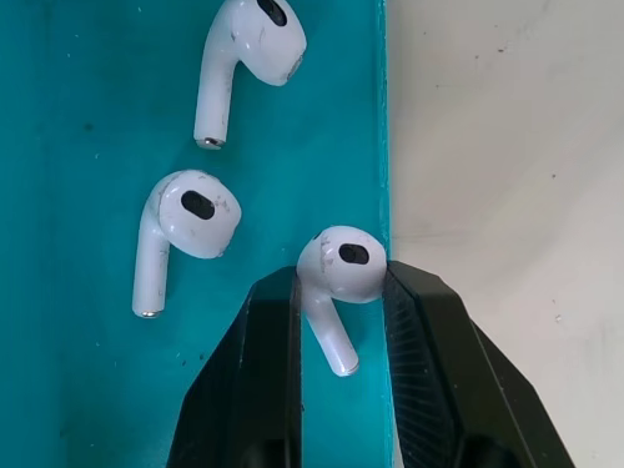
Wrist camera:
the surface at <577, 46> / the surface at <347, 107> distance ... 0.065 metres
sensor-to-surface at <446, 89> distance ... 0.121 metres
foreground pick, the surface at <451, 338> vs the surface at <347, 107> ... the surface at <451, 338>
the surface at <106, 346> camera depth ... 0.113 metres
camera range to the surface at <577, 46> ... 0.125 metres
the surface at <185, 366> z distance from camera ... 0.114 metres
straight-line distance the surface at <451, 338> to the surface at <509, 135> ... 0.076 metres
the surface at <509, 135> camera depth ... 0.125 metres
